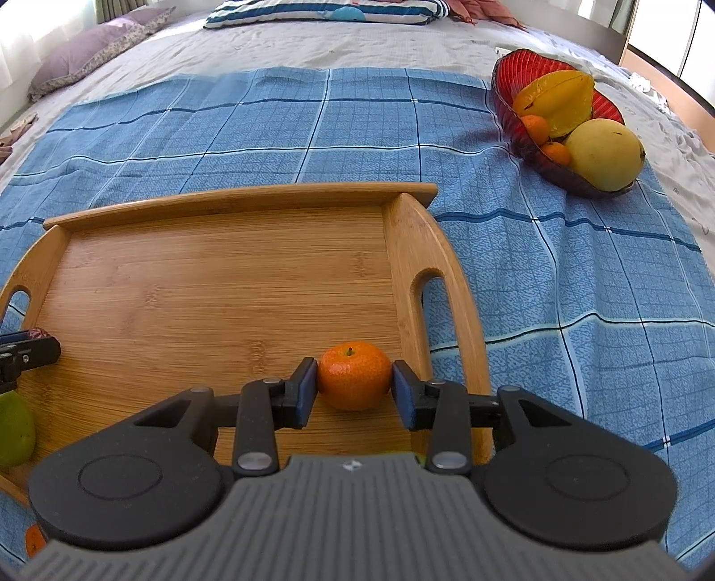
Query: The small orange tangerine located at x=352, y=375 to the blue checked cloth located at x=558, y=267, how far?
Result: 18.6 centimetres
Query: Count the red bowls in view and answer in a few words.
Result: One red bowl.
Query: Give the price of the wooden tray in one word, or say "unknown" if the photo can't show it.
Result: Unknown
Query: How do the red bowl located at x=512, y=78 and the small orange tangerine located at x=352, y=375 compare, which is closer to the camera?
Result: the small orange tangerine
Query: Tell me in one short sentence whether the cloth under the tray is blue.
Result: Yes, the cloth under the tray is blue.
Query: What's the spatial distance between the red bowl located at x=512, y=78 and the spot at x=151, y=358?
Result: 45.0 centimetres
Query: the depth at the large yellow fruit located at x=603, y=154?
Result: 24.2 centimetres
